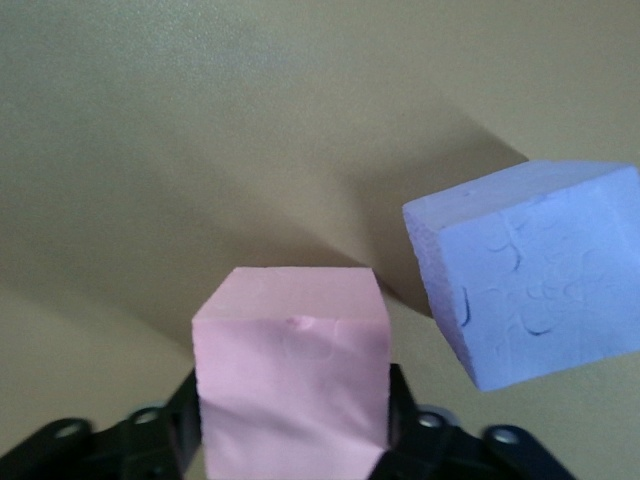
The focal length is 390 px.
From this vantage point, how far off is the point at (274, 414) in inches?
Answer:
around 5.0 inches
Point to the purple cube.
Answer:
(530, 284)
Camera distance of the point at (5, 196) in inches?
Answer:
around 6.7 inches
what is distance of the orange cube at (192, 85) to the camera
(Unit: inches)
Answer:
not in this picture
